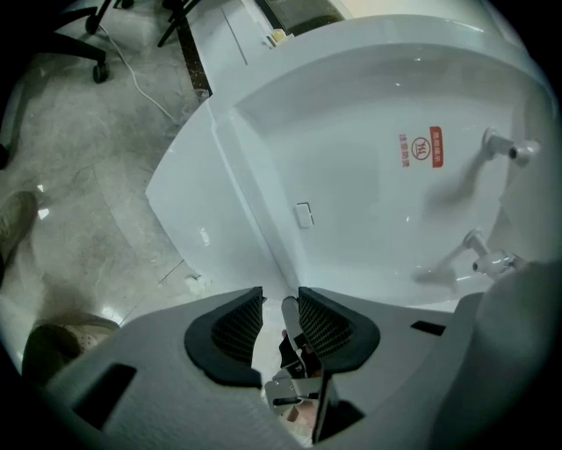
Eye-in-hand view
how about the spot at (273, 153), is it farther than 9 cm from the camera Yes
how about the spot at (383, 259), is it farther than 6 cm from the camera Yes
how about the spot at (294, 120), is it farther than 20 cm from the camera No
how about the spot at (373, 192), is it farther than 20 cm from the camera No
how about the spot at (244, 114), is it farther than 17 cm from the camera No
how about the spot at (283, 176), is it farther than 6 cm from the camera Yes
